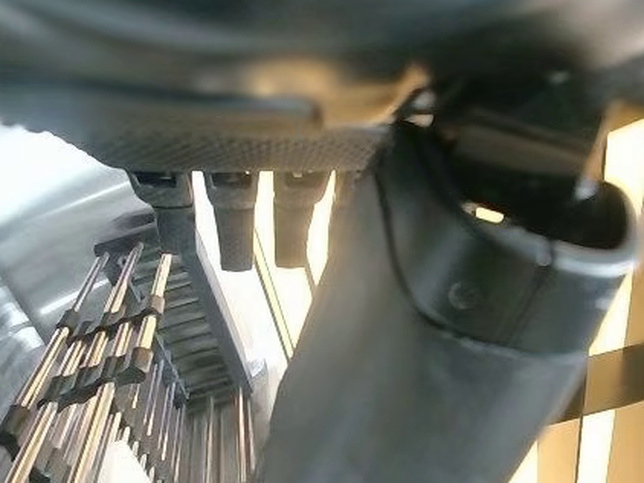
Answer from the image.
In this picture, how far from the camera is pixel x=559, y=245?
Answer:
56 millimetres.
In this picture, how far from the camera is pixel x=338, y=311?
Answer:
67 millimetres.
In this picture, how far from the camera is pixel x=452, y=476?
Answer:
66 millimetres.
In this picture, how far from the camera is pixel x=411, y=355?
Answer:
60 millimetres.
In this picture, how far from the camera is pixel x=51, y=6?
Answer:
47 millimetres.
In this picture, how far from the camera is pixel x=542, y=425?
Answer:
66 millimetres.
